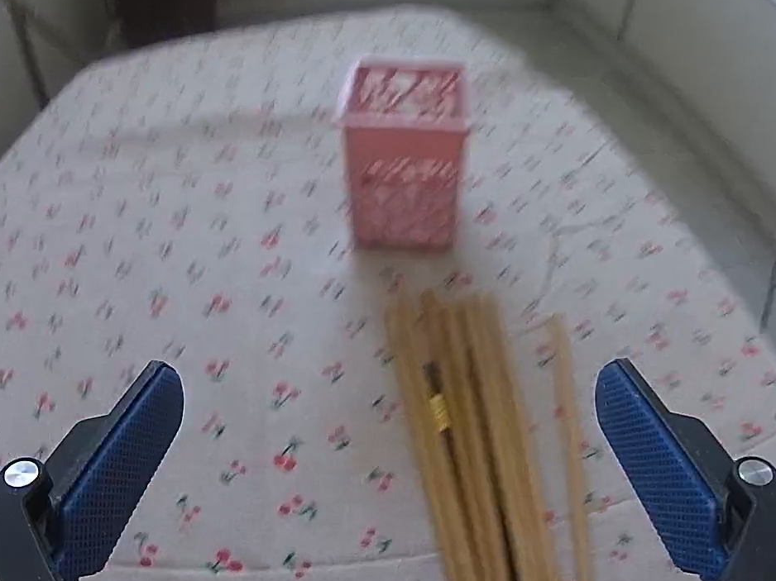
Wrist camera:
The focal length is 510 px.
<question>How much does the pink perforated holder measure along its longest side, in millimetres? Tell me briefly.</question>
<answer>Roughly 119 millimetres.</answer>
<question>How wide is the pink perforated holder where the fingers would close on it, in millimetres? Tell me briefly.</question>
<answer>Looks like 67 millimetres.</answer>
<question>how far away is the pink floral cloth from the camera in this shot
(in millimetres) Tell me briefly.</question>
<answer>The camera is 325 millimetres from the pink floral cloth.</answer>
